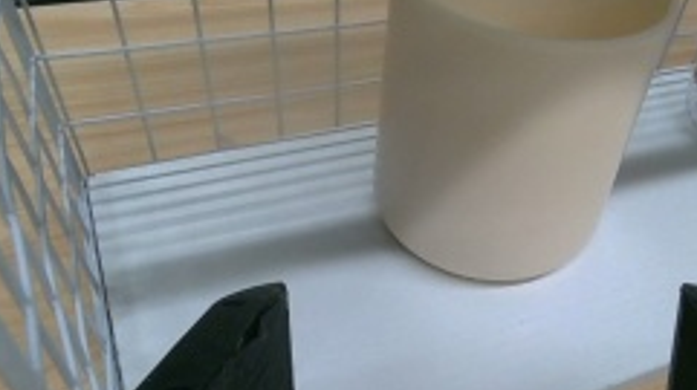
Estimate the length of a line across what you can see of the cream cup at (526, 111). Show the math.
Actual size ≈ 7.5 cm
Opposite edges: (383, 100), (634, 120)
Size in the image = √((634 - 383)² + (120 - 100)²) = 252 px
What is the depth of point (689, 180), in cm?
27.0
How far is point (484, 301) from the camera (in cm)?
21.5
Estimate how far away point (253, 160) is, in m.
0.251
